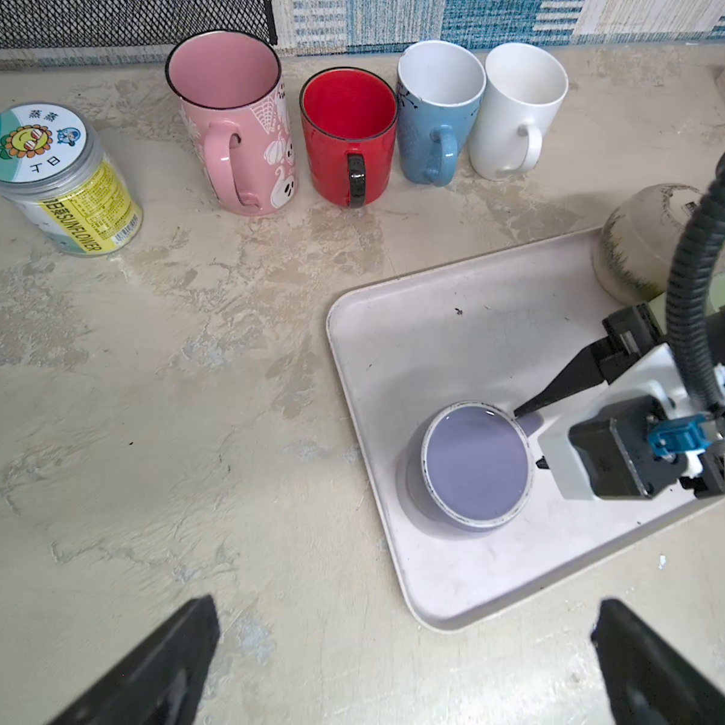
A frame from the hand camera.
- Suppose two grippers wait at opposite side edges of the image. Which one, left or right, has the shorter reach to the lavender mug at (476, 464)?
(1) left
(2) right
- 2
- Does the lavender mug at (476, 464) come before or after the image centre in a left-to-right scan?
(1) before
(2) after
- 2
